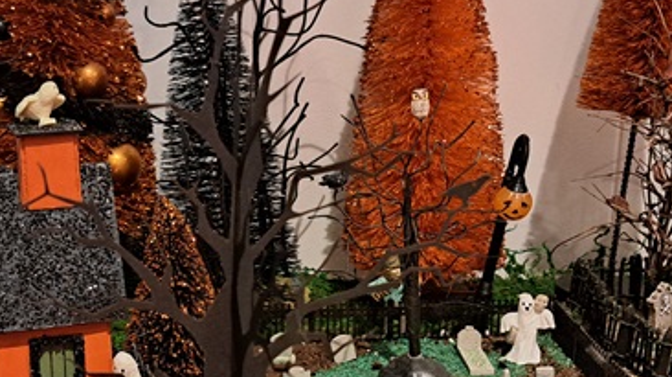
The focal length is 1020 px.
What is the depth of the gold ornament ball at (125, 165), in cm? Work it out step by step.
Opposite edges: (124, 143), (124, 187)
Real span ≈ 2.8 cm
Span in pixels = 187 − 143 = 44 px
Depth = focal length × real span ÷ span in pixels = 1020 × 2.8 ÷ 44 = 64.9 cm
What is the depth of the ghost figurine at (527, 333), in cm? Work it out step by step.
Opposite edges: (527, 292), (527, 365)
Real span ≈ 4.9 cm
Span in pixels = 365 − 292 = 73 px
Depth = focal length × real span ÷ span in pixels = 1020 × 4.9 ÷ 73 = 68.5 cm
